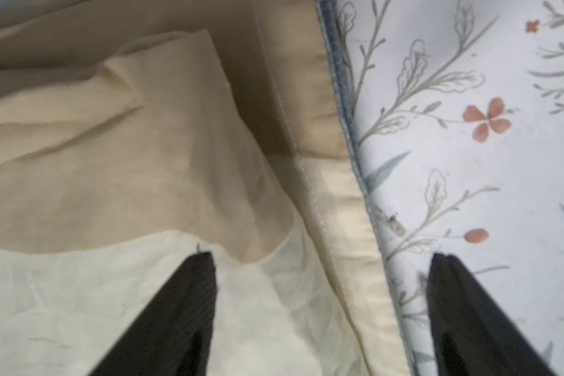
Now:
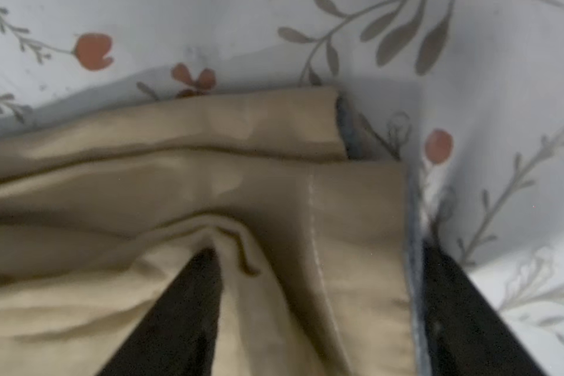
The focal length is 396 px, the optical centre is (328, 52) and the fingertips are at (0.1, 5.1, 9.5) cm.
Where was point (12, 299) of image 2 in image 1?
[12, 101]
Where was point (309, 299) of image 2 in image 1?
[255, 84]
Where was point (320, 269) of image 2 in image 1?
[262, 43]
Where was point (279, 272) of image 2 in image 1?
[226, 65]
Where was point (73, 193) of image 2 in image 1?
[69, 33]
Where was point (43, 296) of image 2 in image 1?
[37, 97]
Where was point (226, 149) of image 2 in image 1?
out of view
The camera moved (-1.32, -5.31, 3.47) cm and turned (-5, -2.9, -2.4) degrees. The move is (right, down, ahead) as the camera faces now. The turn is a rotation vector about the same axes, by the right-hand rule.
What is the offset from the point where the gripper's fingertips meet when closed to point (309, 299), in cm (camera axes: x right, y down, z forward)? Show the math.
Same point in image 1: (255, 84)
Lens distortion: small
Without the rotation = (255, 84) rotated by (5, 2.9, 2.4) degrees = (275, 47)
Disparity in y = 47 - 299 = -252 px
Pixels from centre = 47 - 52 = -5 px
Depth = (focal length × move down - pixels from centre × move ahead) / disparity = (396 × (-5.31) - (-5) × 3.47) / (-252) = (-2102.76 - (-17.35)) / (-252) = -2085.41 / (-252) = 8.3 cm
Right of the camera ≈ -0.4 cm
Down from the camera ≈ 4.8 cm
From the fingertips = (right, down, depth) - fingertips = (-0.4, 4.8, 8.3) - (0.1, 5.1, 9.5) = (-0.5, -0.3, -1.2) cm
Is that point where the fingertips would close? yes
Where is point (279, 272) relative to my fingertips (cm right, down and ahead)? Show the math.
Same point in image 1: (226, 65)
Lens distortion: small
Without the rotation = (226, 65) rotated by (5, 2.9, 2.4) degrees = (247, 27)
Disparity in y = 27 - 272 = -245 px
Pixels from centre = 27 - 52 = -25 px
Depth = (focal length × move down - pixels from centre × move ahead) / disparity = (396 × (-5.31) - (-25) × 3.47) / (-245) = (-2102.76 - (-86.75)) / (-245) = -2016.01 / (-245) = 8.2 cm
Right of the camera ≈ -1.0 cm
Down from the camera ≈ 4.3 cm
From the fingertips = (right, down, depth) - fingertips = (-1.0, 4.3, 8.2) - (0.1, 5.1, 9.5) = (-1.1, -0.8, -1.3) cm
Is that point where the fingertips would close? maybe
